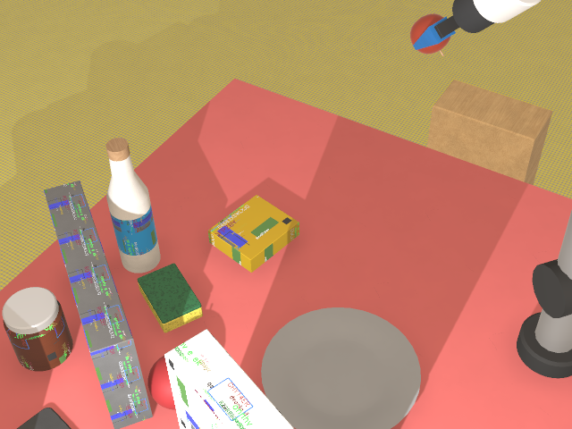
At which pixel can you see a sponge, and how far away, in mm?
(170, 298), 1180 mm

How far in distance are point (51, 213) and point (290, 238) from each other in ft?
1.231

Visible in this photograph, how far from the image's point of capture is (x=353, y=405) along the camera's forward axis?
3.535ft

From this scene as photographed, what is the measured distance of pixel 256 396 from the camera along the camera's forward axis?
77.0cm

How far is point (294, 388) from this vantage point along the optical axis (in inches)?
43.13

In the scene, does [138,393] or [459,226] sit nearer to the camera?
[138,393]

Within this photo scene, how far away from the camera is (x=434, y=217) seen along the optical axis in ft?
4.349

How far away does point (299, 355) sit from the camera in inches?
44.63

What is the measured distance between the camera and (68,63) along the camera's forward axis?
10.856 ft

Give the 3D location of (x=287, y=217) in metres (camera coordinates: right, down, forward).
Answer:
(0.002, 0.005, 1.289)

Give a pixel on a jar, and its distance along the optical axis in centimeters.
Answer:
(37,329), 106.5 centimeters

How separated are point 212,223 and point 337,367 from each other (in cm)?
34.1

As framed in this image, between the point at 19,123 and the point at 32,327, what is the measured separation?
2.138 m

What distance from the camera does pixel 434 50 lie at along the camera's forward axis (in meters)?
1.226

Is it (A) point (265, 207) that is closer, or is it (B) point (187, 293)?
(B) point (187, 293)

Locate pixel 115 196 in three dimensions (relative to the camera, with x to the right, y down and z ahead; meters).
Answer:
(-0.239, -0.026, 1.149)

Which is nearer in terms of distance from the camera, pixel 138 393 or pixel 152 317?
pixel 138 393

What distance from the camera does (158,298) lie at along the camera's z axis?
3.874 feet

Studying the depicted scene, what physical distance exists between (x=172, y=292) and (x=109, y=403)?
0.216 metres
